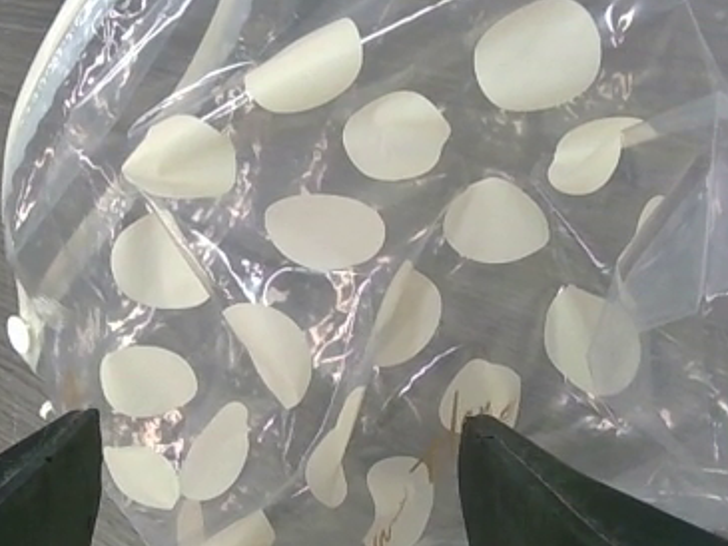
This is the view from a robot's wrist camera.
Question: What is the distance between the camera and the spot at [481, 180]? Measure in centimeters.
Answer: Looks like 20.9 centimeters.

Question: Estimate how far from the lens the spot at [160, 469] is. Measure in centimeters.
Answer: 19.2 centimeters, roughly.

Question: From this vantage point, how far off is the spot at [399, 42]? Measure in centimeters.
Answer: I'd estimate 20.5 centimeters.

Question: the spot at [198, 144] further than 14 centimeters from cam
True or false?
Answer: true

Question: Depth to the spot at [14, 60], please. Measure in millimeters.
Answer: I'd say 355 millimeters.

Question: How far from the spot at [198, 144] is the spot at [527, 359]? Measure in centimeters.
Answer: Roughly 10.1 centimeters.

